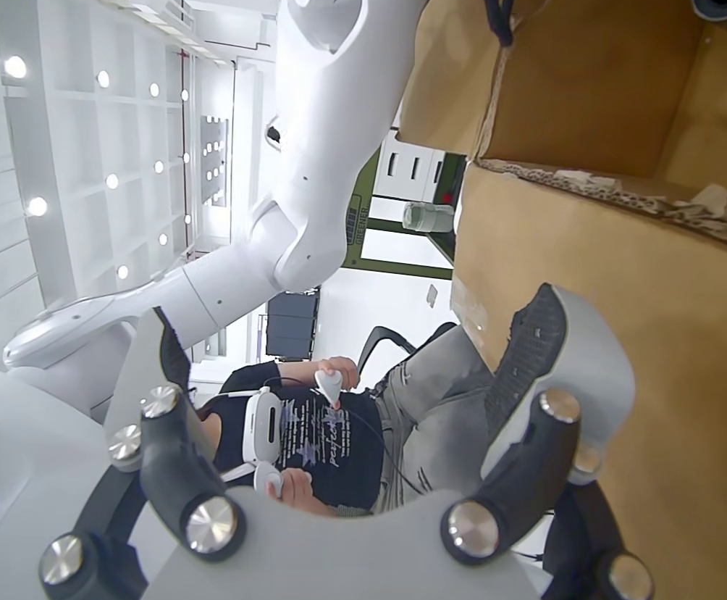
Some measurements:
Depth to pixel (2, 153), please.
3550 mm.
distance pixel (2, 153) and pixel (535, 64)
5662 mm.
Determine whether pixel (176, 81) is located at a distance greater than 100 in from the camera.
Yes.
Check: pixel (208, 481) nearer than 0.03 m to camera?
No.
